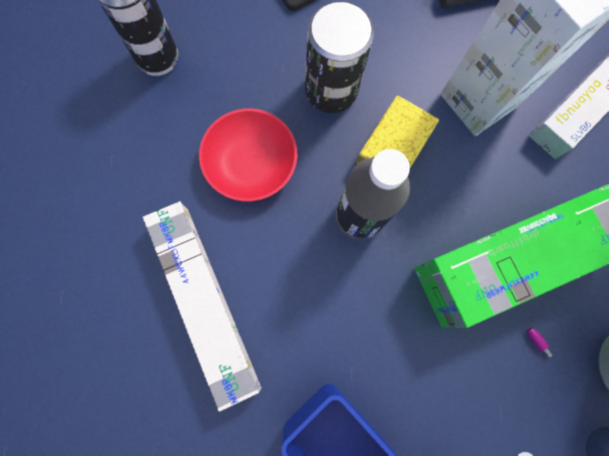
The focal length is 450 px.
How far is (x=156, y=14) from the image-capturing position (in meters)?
0.478

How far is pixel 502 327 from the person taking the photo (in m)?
0.511

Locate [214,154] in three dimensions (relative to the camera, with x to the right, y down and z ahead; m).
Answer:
(-0.106, -0.087, 0.533)

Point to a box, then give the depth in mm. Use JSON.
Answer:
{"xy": [519, 261], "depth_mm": 448}

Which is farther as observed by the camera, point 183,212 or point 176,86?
point 176,86

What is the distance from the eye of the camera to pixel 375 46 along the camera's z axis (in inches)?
22.83

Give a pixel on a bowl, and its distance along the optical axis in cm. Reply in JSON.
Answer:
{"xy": [247, 155], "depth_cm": 54.2}

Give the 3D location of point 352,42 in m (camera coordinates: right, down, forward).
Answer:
(0.047, -0.182, 0.444)

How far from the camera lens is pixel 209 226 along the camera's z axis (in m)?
0.527

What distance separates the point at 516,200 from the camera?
1.778 ft

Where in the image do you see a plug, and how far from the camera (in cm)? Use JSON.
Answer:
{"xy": [539, 341], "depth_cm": 49.8}

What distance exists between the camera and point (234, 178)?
1.757ft

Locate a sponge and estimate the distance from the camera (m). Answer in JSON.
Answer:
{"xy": [401, 131], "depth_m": 0.517}

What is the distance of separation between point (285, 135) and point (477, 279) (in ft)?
0.863

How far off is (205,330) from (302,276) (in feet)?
0.402

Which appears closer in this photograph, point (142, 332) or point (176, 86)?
point (142, 332)

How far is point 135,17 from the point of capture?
456 millimetres

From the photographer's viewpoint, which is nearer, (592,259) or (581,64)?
(592,259)

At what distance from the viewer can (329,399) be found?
1.361ft

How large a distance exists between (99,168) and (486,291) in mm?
452

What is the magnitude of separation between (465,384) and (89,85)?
1.861 ft
